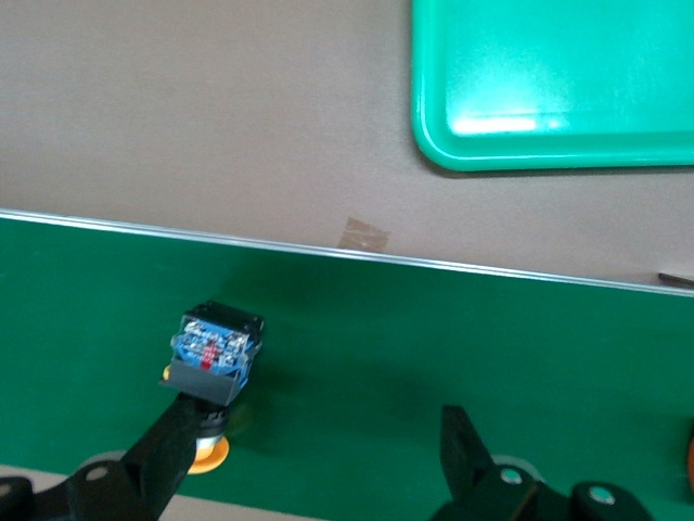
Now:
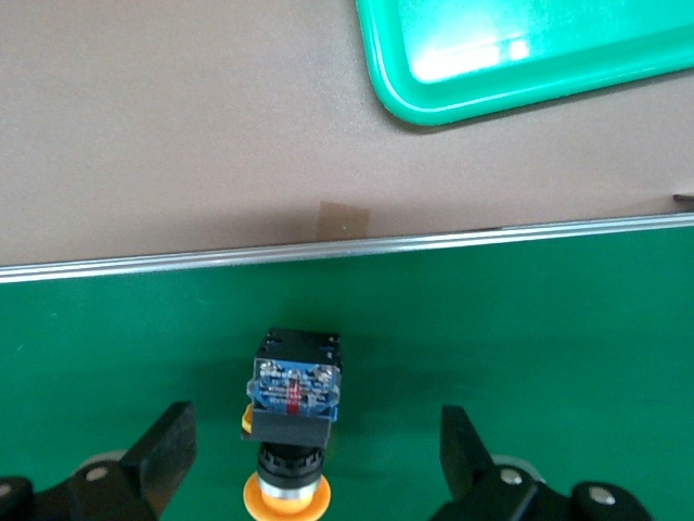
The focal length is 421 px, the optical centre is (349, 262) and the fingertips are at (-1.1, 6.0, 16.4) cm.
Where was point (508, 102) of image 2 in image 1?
[523, 163]
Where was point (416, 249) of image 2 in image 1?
[405, 264]
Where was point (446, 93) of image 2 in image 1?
[473, 147]
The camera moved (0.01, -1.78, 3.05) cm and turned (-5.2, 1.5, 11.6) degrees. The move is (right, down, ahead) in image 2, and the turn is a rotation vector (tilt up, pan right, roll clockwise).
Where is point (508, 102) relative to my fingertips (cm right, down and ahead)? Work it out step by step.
In image 1: (523, 163)
Lens distortion: small
Without the rotation = (523, 163) rotated by (5.2, -1.5, -11.6) degrees = (488, 90)
Parallax in x = 488 - 508 = -20 px
Pixels from centre = 488 - 349 = 139 px
Depth = (focal length * move right - pixels from centre * move ahead) / parallax = (421 * 0.01 - 139 * 3.05) / (-20) = (4.21 - 423.95) / (-20) = -419.74 / (-20) = 21.0 cm
Right of the camera = (x - centre x) * depth / focal length = (508 - 349) * 21.0 / 421 = 7.9 cm
Down from the camera = (y - centre y) * depth / focal length = (102 - 262) * 21.0 / 421 = -8.0 cm
From the fingertips = (right, down, depth) - fingertips = (7.9, -8.0, 21.0) - (-1.1, 6.0, 16.4) = (9.0, -14.0, 4.6) cm
If I closed now, would that point be between the fingertips? no
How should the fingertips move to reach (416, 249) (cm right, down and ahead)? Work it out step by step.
In image 1: (405, 264)
Lens distortion: small
Without the rotation = (405, 264) rotated by (5.2, -1.5, -11.6) degrees = (390, 216)
Parallax in y = 216 - 249 = -33 px
Pixels from centre = 216 - 262 = -46 px
Depth = (focal length * move down - pixels from centre * move ahead) / parallax = (421 * (-1.78) - (-46) * 3.05) / (-33) = (-749.38 - (-140.3)) / (-33) = -609.08 / (-33) = 18.5 cm
Right of the camera = (x - centre x) * depth / focal length = (416 - 349) * 18.5 / 421 = 2.9 cm
Down from the camera = (y - centre y) * depth / focal length = (249 - 262) * 18.5 / 421 = -0.6 cm
From the fingertips = (right, down, depth) - fingertips = (2.9, -0.6, 18.5) - (-1.1, 6.0, 16.4) = (4.0, -6.6, 2.1) cm
If I closed now, would that point be between the fingertips? no
